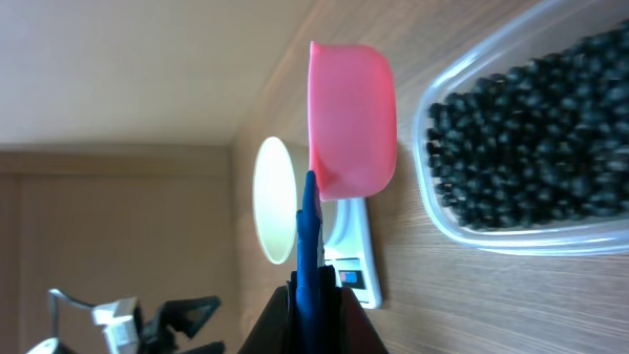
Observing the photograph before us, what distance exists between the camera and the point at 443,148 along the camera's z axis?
228 millimetres

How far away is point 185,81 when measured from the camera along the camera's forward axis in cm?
76.6

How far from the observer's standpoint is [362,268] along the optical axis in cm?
41.0

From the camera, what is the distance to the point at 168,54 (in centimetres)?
66.0

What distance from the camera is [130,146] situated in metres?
1.102

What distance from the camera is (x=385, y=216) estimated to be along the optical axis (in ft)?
1.317

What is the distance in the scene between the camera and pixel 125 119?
3.000 feet

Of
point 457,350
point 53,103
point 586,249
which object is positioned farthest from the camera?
point 53,103

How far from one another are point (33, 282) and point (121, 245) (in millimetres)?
235

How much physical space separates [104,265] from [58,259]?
4.74 inches

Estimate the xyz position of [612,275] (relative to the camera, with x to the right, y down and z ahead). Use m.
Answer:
(0.179, 0.059, 0.200)

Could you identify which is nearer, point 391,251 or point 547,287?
point 547,287

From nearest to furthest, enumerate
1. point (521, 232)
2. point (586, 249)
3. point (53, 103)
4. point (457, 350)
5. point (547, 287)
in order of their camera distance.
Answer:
point (586, 249) < point (521, 232) < point (547, 287) < point (457, 350) < point (53, 103)

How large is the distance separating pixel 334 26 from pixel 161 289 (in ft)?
3.144

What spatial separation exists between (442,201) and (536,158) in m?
0.060

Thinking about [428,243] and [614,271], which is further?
[428,243]

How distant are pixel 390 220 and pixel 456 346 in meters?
0.142

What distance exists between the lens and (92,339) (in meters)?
0.974

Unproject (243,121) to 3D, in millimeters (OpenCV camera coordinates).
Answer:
(-213, -167, 1023)

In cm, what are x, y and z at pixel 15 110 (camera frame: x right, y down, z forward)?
(-70.7, -15.7, 80.3)

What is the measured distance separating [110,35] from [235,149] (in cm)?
57.0

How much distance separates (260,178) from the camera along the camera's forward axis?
523 mm

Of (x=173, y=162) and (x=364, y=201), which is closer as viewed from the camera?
(x=364, y=201)
